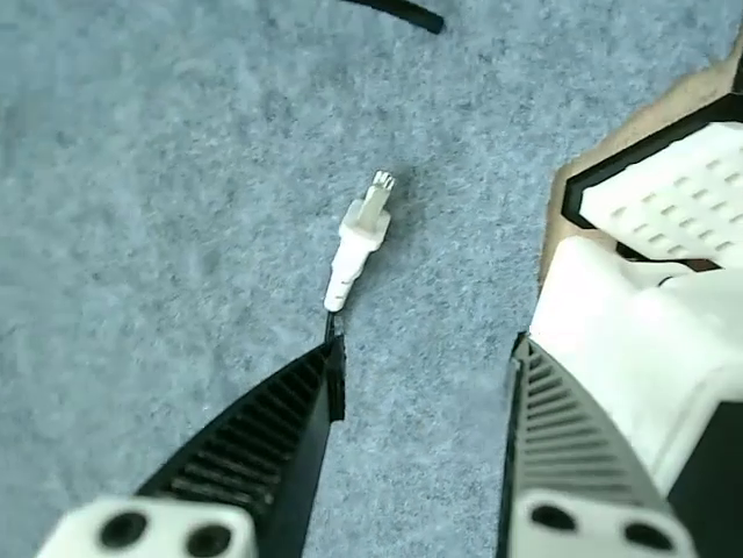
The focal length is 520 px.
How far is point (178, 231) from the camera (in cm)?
18.6
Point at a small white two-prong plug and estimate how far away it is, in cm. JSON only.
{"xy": [359, 238], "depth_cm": 16.8}
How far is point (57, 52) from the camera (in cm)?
16.1
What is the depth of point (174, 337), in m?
0.204
